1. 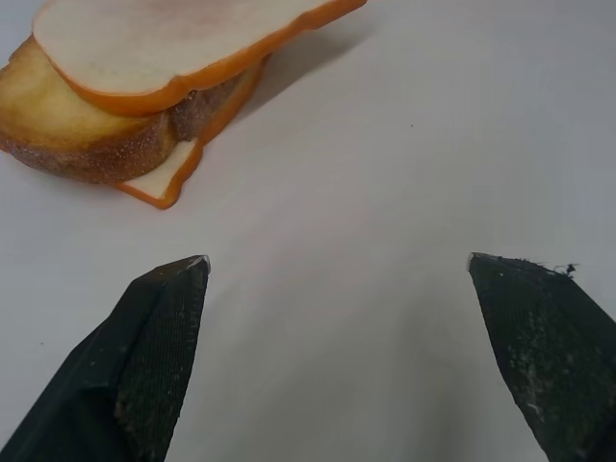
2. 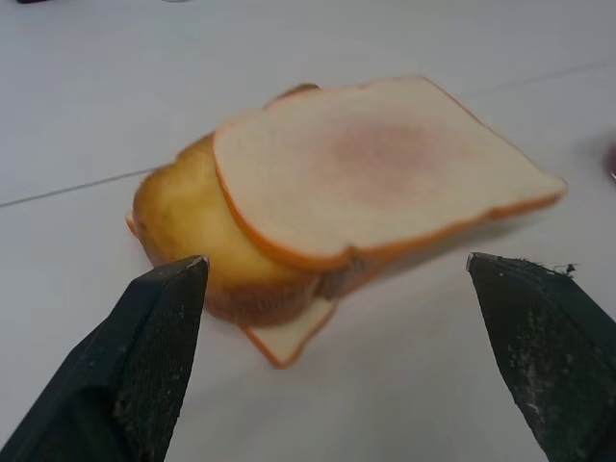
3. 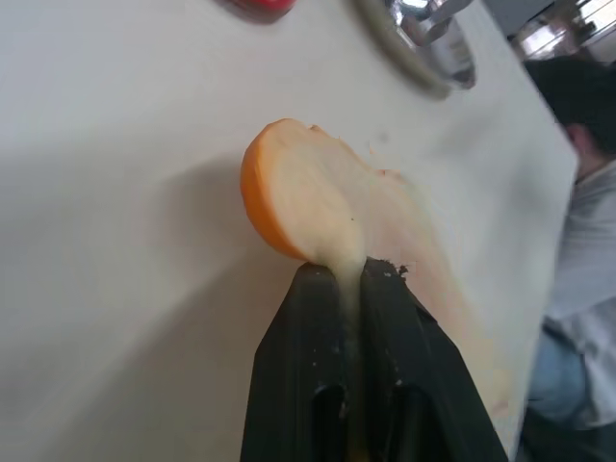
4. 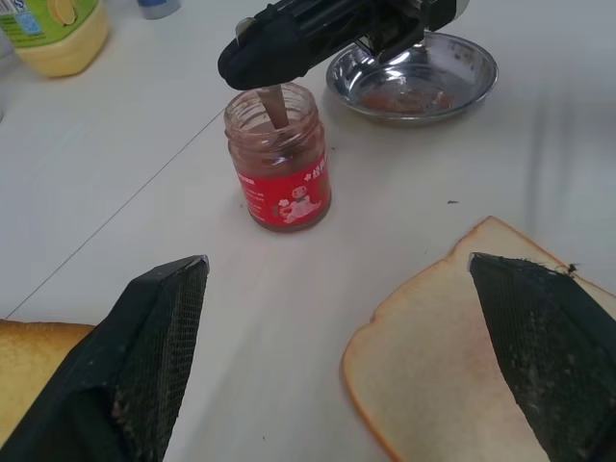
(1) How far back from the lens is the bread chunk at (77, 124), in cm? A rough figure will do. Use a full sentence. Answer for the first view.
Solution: The distance between the camera and the bread chunk at (77, 124) comes out to 15 centimeters.
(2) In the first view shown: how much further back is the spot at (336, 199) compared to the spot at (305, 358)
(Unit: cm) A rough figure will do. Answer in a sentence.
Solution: Taking the spot at (305, 358) as the reference, the spot at (336, 199) is farther away by 3 centimeters.
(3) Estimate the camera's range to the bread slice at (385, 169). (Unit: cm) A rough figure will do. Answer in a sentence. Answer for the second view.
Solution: From the lens, the bread slice at (385, 169) is about 18 centimeters away.
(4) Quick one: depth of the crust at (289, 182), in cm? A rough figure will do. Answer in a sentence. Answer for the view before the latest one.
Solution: The camera sees the crust at (289, 182) at a depth of 10 centimeters.
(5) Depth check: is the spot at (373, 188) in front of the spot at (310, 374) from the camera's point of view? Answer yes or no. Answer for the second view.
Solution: No.
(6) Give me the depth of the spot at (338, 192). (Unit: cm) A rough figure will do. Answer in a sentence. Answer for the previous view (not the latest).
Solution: The spot at (338, 192) lies at roughly 11 centimeters from the camera.
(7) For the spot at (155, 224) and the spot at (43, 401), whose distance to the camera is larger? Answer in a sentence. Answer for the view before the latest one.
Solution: Ranking the spot at (155, 224) and the spot at (43, 401) by depth, the farther comes out as the spot at (155, 224).
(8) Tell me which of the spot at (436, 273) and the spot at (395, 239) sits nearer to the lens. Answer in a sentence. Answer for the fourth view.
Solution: Comparing how far the spot at (436, 273) and the spot at (395, 239) are from the camera, the nearer is the spot at (436, 273).
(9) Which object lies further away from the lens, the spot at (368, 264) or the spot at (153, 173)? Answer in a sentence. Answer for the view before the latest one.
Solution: Out of the spot at (368, 264) and the spot at (153, 173), the one further from the camera is the spot at (153, 173).
